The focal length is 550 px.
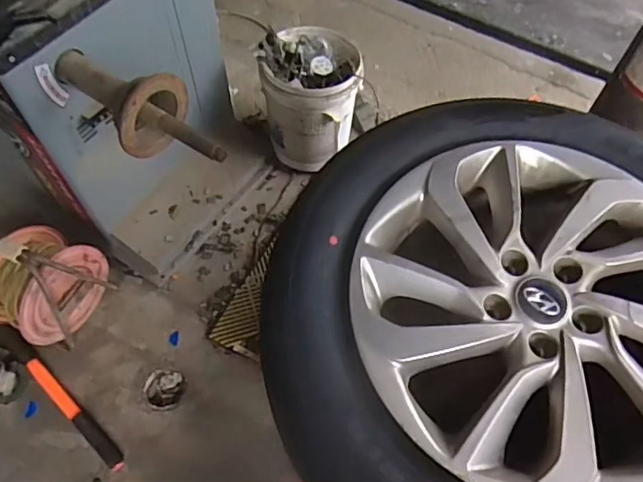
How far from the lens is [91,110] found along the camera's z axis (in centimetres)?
128.7

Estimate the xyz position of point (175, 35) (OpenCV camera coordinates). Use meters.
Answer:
(-0.385, -0.546, 1.490)

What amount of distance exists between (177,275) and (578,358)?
124.5 cm

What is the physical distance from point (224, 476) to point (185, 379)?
271 mm

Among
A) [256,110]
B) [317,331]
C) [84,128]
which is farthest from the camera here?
[256,110]

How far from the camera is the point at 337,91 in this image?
1.60 meters

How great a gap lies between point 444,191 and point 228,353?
1002mm

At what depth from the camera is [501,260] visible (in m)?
0.68

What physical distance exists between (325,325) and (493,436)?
0.21 meters

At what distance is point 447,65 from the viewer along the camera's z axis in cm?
210.4

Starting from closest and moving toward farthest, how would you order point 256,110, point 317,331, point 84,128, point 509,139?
point 317,331, point 509,139, point 84,128, point 256,110

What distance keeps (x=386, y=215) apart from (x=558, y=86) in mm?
1783

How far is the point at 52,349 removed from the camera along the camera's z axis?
1497 mm

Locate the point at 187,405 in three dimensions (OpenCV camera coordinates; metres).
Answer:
(-0.351, 0.433, 1.478)

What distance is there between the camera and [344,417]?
0.57 metres

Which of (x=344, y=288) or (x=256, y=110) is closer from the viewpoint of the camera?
(x=344, y=288)

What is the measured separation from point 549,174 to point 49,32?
96.8 centimetres

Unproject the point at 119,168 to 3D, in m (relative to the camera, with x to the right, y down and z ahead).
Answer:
(-0.519, -0.187, 1.457)

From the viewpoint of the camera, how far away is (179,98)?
116.1 centimetres

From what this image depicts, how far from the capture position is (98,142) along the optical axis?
1.37m

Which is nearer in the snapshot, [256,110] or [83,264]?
[83,264]

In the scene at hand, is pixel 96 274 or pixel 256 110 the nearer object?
pixel 96 274

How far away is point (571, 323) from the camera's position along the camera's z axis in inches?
25.14
